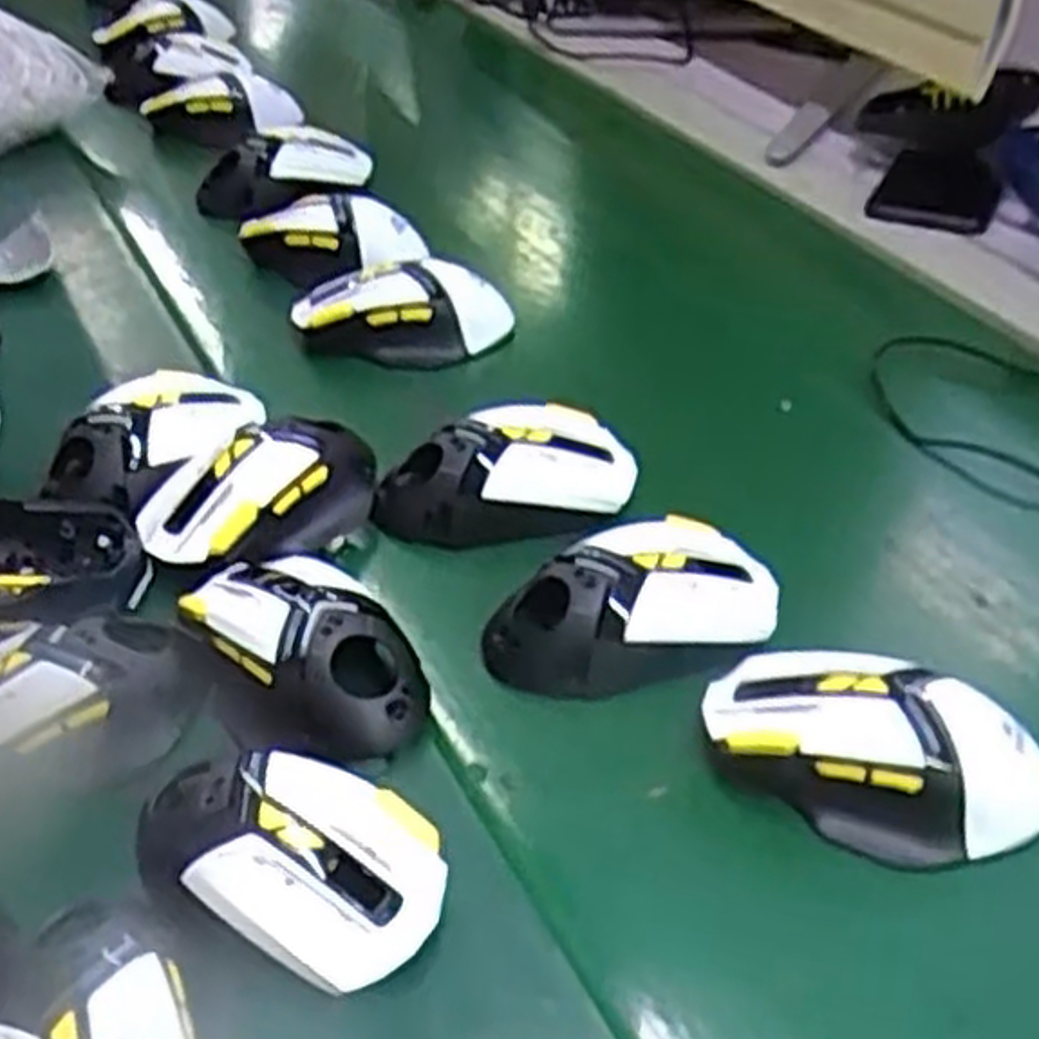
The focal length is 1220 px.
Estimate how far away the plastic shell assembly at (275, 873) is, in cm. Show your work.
Edges: (169, 780), (428, 942)
Actual size ≈ 10.2 cm
Size in the image = √((428 − 169)² + (942 − 780)²) = 305 px
Distance = focal length × actual size ÷ size in the image = 1220 × 10.2 ÷ 305 = 40.8 cm
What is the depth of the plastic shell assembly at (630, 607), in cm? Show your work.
Edges: (481, 657), (777, 580)
Actual size ≈ 12.3 cm
Size in the image = √((777 − 481)² + (657 − 580)²) = 306 px
Distance = focal length × actual size ÷ size in the image = 1220 × 12.3 ÷ 306 = 49.0 cm
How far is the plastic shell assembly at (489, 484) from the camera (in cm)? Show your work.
Edges: (372, 506), (638, 467)
Actual size ≈ 12.5 cm
Size in the image = √((638 − 372)² + (506 − 467)²) = 269 px
Distance = focal length × actual size ÷ size in the image = 1220 × 12.5 ÷ 269 = 56.7 cm
